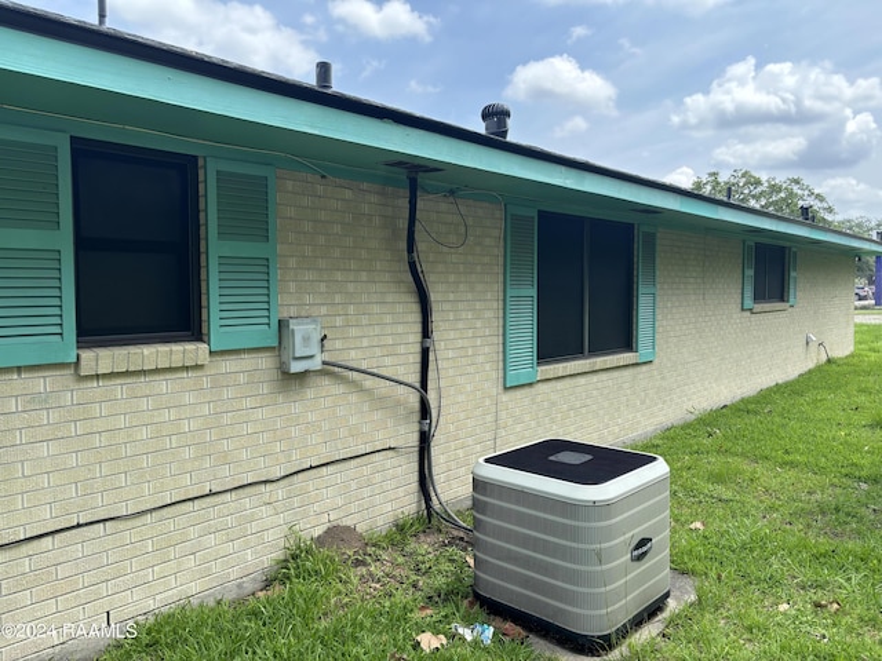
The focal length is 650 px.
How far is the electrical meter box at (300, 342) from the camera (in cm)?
355.1
